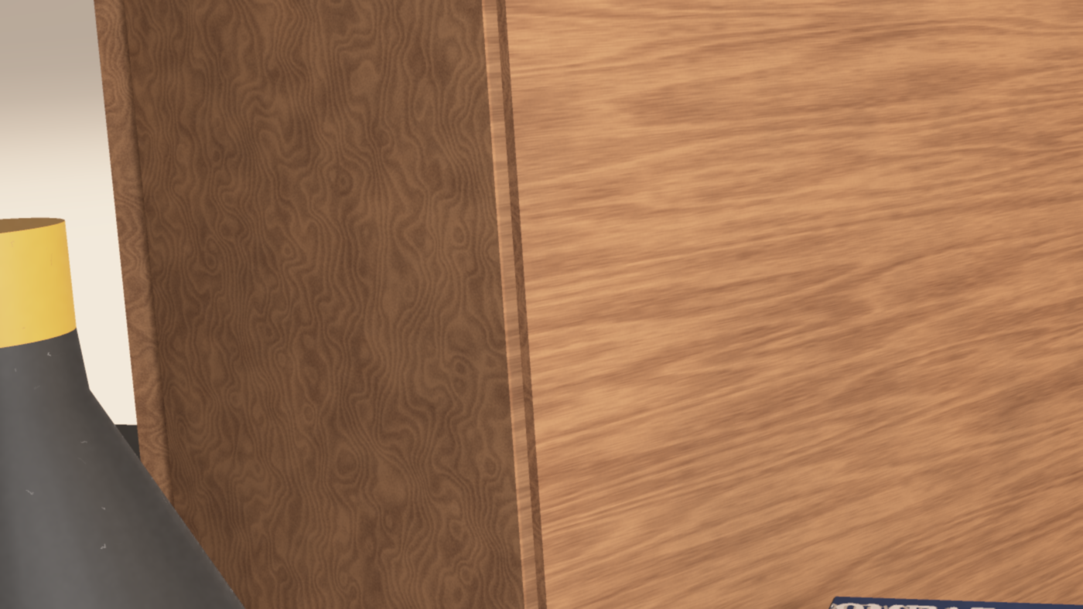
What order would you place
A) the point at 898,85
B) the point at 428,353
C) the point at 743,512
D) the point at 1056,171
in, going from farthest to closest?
1. the point at 1056,171
2. the point at 898,85
3. the point at 743,512
4. the point at 428,353

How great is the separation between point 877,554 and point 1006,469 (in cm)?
7.7

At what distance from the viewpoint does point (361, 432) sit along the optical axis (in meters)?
0.508

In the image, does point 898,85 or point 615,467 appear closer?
point 615,467

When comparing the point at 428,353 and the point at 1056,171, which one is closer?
the point at 428,353

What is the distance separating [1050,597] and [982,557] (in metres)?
0.050

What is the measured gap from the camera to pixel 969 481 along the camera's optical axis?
0.599 m

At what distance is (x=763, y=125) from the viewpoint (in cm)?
51.4

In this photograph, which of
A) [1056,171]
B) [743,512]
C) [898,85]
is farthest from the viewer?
[1056,171]

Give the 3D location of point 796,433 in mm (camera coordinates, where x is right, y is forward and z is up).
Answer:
(78, 533, -40)

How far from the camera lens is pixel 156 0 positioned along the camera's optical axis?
1.823ft

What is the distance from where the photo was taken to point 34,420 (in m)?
0.246

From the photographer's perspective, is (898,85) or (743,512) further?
(898,85)

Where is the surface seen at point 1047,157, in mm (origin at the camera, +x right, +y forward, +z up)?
(180, 621, 52)

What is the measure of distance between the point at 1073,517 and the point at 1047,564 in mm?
23

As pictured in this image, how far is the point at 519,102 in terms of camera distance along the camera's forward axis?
448 mm

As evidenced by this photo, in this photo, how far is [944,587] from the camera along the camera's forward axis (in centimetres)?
59.3

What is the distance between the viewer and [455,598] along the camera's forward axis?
1.597ft

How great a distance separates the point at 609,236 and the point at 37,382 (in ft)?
0.806

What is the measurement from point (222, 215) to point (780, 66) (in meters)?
0.178

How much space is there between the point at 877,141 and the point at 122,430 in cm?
571.9

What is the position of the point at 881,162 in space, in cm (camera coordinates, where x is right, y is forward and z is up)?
(10.8, 55.4, 4.5)

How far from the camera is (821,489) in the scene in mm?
544
